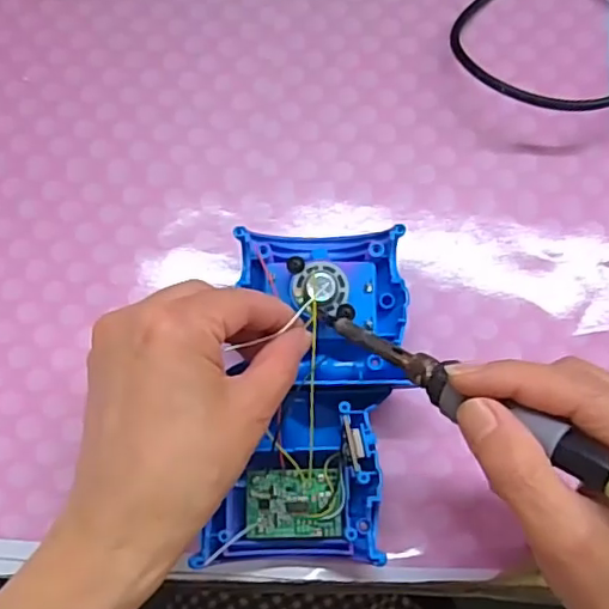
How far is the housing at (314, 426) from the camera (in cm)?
31.6
